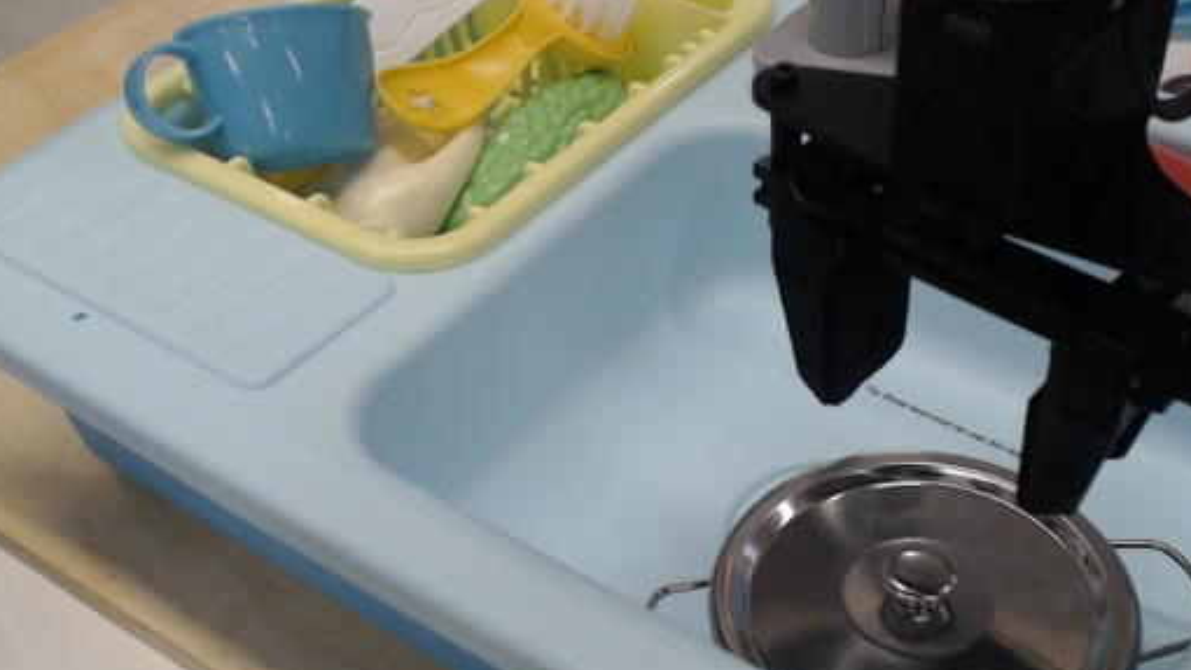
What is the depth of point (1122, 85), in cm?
24.5
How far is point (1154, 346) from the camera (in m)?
0.244
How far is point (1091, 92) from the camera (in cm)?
23.5
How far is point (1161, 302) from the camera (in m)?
0.241
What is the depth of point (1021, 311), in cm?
26.1
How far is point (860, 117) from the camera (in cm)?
26.3
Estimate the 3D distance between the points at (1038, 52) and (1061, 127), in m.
0.019
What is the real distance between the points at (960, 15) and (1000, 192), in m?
0.037
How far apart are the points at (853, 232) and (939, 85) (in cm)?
4.9
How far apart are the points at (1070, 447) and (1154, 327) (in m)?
0.029
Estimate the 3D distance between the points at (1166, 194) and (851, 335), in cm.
7.6
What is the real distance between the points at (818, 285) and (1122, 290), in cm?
6.2
